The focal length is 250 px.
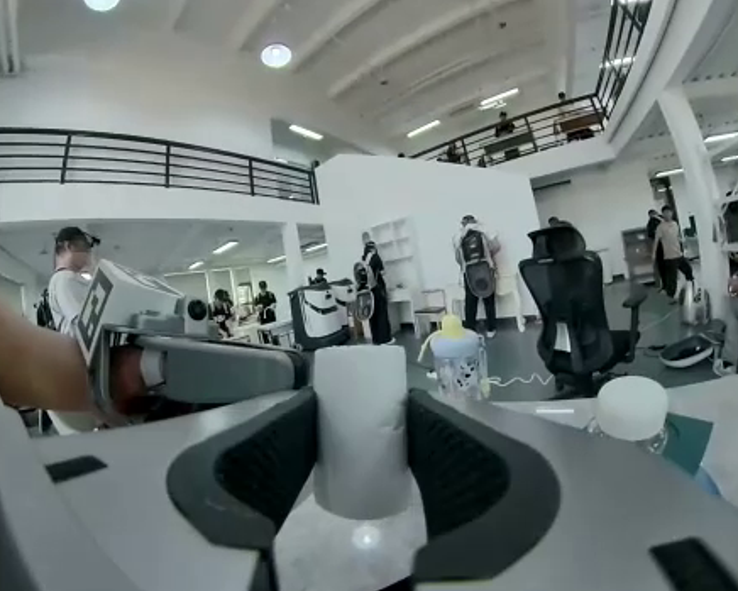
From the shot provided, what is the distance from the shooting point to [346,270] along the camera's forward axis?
162.89 inches

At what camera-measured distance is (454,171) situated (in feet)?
10.80

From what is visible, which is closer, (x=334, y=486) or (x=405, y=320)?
(x=334, y=486)

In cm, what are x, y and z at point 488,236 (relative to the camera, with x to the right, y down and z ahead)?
(157.0, -75.1, 312.1)

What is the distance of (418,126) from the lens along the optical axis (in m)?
5.43

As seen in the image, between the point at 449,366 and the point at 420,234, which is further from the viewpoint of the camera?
the point at 420,234

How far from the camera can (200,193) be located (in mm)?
3057

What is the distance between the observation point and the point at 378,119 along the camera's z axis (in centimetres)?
575.9

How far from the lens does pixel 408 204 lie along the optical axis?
11.803 ft

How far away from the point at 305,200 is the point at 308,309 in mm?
2212

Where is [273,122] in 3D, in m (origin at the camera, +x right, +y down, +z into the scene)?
(-1.898, -3.378, 4.179)

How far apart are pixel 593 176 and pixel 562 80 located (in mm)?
2228

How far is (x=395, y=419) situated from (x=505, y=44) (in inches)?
260.23

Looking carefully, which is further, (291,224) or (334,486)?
(291,224)

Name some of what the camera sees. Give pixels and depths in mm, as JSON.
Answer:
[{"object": "small white cylinder", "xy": [361, 449], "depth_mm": 94}]

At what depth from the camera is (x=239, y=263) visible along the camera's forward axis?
15.665 feet

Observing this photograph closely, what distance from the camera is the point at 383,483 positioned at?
0.09 metres

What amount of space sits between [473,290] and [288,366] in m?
3.22
